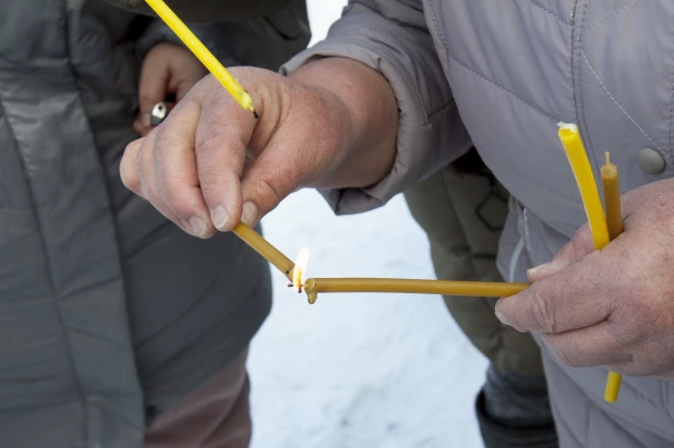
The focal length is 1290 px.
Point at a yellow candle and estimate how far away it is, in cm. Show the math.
Position in the image: (614, 231)
Endpoints: (608, 153), (614, 401)
Size in the image = sqrt((614 - 608)^2 + (401 - 153)^2) = 248 px
True size: about 15.5 cm
Distance = focal length * true size / size in the image = 1290 * 15.5 / 248 = 80.6 cm
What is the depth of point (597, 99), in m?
0.94
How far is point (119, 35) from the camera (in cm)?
115.7
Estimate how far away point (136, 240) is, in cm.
119.6
